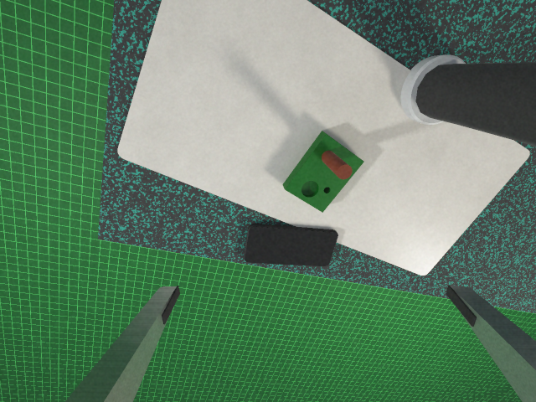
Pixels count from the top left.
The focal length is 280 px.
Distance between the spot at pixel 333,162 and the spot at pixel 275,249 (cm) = 19.2
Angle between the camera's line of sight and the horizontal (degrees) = 64
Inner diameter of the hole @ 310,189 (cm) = 2.7
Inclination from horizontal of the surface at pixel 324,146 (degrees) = 3
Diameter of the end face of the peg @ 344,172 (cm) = 1.9
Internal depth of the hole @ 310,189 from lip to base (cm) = 0.8
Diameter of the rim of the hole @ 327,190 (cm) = 1.0
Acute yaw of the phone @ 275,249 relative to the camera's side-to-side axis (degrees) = 9
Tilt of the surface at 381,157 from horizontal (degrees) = 0
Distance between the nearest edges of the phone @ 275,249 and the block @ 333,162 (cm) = 4.0
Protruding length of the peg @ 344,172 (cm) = 6.6
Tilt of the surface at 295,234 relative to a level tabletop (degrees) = 1
